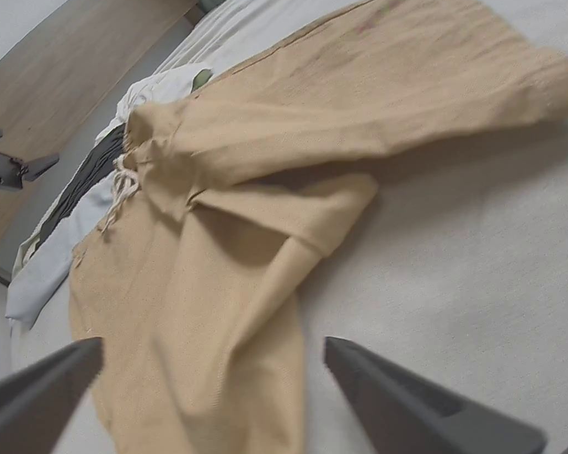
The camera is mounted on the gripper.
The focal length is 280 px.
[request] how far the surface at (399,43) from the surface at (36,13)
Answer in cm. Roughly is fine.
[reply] 127 cm.
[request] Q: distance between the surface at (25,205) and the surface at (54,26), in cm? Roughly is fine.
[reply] 69 cm.
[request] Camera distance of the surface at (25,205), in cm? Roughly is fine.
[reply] 70 cm.
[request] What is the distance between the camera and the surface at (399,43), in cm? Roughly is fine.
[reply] 18 cm.
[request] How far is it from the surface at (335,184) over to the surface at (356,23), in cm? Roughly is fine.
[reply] 20 cm.
